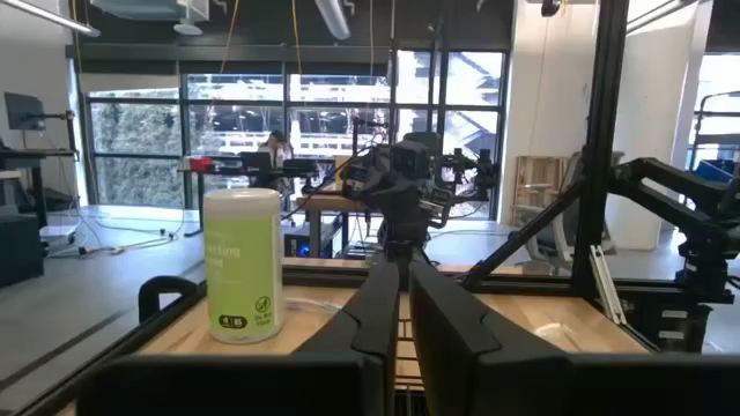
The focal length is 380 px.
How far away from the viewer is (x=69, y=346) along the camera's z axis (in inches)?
81.55

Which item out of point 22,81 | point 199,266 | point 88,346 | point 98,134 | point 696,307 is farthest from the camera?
point 98,134

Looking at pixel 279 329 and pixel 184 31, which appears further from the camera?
pixel 184 31

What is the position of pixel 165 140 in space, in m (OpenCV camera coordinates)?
(-2.555, -0.880, 4.605)

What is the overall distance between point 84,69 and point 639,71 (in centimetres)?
627.0

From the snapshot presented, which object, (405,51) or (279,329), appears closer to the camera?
(279,329)

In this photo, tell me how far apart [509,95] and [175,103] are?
12.879 feet

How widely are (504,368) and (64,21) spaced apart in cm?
559.6

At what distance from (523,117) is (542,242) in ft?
7.17

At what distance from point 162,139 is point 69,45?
1.53 metres

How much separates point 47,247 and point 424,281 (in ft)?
14.98

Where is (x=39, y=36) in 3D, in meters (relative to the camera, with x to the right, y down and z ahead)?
(-3.670, -1.933, 4.098)

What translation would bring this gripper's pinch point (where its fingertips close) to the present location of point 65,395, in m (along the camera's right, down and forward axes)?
(-0.346, 0.183, 0.296)

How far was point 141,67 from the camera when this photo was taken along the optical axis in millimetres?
4512

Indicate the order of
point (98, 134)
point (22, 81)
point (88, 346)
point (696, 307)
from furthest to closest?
point (98, 134) > point (22, 81) > point (88, 346) > point (696, 307)

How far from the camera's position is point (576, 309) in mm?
679

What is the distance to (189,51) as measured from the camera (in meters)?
4.39

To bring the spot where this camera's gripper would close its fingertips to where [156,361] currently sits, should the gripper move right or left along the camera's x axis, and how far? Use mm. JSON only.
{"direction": "left", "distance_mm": 30}

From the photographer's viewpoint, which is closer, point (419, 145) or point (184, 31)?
point (419, 145)

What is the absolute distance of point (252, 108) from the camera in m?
4.45

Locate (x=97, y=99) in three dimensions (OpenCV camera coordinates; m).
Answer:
(-3.425, -1.391, 4.619)

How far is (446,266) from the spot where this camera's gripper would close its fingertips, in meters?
0.81

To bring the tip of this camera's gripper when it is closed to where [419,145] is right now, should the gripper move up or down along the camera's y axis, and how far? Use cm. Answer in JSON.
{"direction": "up", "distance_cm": 12.4}

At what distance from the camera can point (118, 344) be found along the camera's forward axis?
0.49m

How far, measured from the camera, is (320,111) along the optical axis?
436.6 centimetres

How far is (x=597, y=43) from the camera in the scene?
26.32 inches

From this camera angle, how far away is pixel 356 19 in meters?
4.15
